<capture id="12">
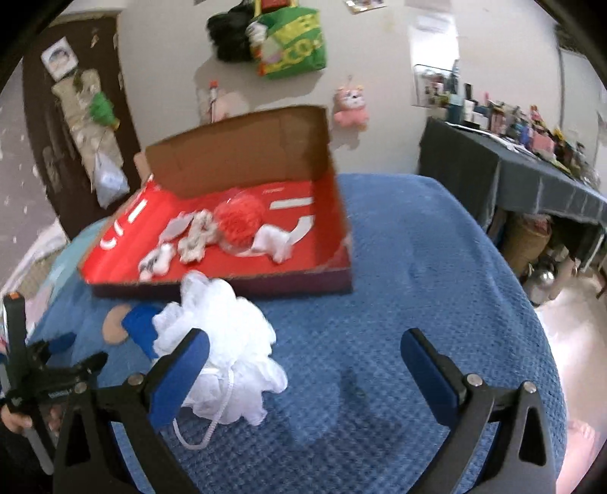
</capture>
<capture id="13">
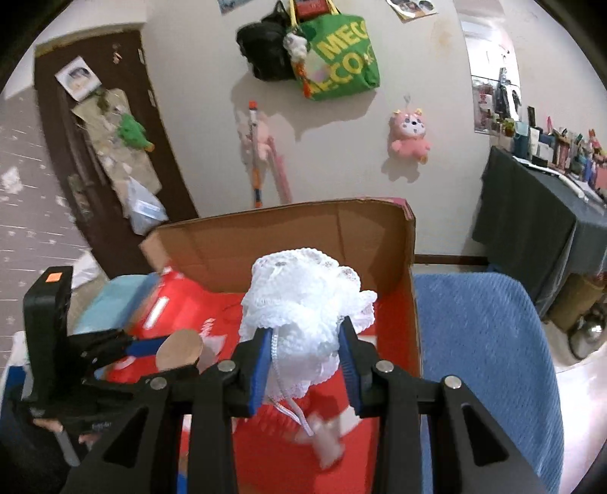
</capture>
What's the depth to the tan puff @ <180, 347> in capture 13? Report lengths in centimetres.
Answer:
Roughly 19.1cm
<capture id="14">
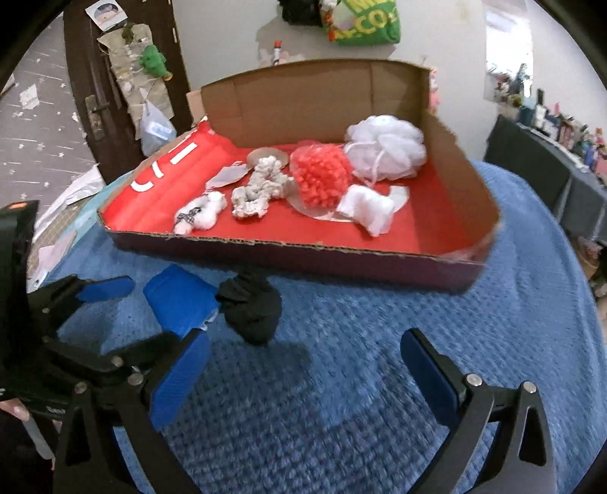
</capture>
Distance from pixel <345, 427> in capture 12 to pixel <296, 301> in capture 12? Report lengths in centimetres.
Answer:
Roughly 11.9cm
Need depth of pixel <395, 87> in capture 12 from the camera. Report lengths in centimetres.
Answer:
Roughly 88.0cm
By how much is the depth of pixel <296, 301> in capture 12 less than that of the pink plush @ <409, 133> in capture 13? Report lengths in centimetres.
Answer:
57.0cm
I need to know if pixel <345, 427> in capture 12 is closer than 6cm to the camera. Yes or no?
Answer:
No
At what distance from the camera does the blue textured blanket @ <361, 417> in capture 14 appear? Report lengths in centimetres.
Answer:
Roughly 9.9cm
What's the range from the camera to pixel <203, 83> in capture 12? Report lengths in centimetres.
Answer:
Roughly 91.9cm
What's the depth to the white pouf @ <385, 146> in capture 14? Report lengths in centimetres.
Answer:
Roughly 20.5cm
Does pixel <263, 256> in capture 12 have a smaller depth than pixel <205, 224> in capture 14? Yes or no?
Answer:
No
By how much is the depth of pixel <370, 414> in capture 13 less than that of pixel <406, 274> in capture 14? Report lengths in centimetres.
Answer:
6.7cm
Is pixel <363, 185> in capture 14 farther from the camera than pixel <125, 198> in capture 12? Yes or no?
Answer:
No
